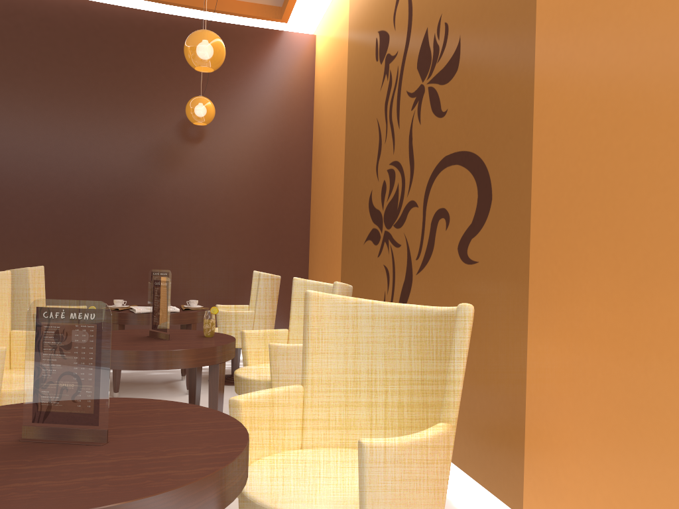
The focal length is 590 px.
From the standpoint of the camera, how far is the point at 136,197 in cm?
635

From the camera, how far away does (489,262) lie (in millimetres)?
2746

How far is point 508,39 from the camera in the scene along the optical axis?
8.69 feet

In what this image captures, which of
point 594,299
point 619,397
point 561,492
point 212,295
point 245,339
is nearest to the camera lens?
point 619,397

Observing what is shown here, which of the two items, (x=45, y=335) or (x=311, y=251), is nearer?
(x=45, y=335)

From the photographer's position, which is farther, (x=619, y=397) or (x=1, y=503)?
(x=619, y=397)

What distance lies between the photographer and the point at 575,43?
2.18 metres

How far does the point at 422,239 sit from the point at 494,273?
894mm

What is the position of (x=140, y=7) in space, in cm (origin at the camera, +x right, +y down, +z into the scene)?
(-221, -273, 651)

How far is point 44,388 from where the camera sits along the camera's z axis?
55.2 inches

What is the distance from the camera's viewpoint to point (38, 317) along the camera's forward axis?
4.61 feet

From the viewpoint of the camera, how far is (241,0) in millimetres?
6527

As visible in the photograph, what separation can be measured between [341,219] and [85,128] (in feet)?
9.66

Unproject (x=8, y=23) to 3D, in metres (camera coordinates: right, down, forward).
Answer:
(-3.30, -2.30, 5.86)

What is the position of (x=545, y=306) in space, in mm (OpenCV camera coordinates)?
(807, 204, 2305)

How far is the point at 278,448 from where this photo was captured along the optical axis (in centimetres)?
203

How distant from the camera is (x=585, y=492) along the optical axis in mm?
2042

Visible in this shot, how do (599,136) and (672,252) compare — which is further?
(599,136)

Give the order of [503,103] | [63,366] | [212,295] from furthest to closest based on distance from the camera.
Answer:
[212,295] > [503,103] > [63,366]

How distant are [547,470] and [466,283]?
995 millimetres

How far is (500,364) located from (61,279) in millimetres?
4990

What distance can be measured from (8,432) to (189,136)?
5446mm

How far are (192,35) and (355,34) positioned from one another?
1.63 metres
